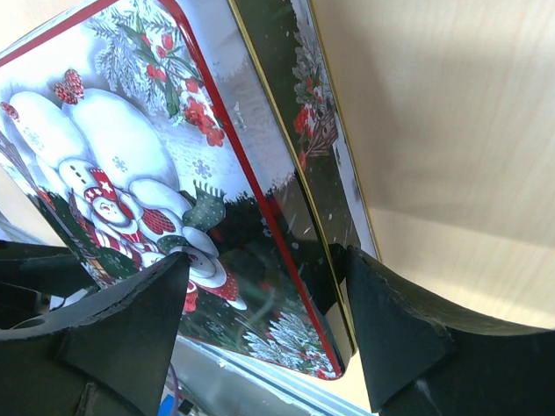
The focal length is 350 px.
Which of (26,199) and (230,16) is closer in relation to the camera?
(230,16)

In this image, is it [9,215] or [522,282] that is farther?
[9,215]

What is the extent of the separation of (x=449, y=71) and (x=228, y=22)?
0.073 metres

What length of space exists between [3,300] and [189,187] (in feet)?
0.685

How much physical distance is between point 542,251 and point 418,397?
99 mm

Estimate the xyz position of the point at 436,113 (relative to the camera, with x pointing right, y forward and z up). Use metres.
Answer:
(0.056, 0.122, 0.033)

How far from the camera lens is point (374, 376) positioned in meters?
0.104

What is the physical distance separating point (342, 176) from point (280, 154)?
44 millimetres

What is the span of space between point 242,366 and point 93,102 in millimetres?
395

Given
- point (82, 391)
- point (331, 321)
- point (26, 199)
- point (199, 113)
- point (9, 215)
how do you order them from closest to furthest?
point (82, 391), point (199, 113), point (331, 321), point (26, 199), point (9, 215)

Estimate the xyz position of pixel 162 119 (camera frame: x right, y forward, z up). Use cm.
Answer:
(-3.3, 10.0, 2.5)

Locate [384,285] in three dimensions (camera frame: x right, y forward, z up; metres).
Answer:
(0.030, 0.097, -0.022)

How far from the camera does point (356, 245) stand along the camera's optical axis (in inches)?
5.95

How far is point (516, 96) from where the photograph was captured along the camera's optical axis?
107mm

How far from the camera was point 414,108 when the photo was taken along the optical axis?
0.125 m

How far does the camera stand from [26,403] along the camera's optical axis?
0.057 meters

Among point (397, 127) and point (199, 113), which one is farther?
point (397, 127)

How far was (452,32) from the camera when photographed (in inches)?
4.10

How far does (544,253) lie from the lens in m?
0.134

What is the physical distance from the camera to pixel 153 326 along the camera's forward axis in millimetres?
106

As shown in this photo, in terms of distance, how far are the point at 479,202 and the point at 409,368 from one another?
8.5 cm

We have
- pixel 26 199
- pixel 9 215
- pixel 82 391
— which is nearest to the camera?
pixel 82 391

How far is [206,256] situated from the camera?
136 millimetres
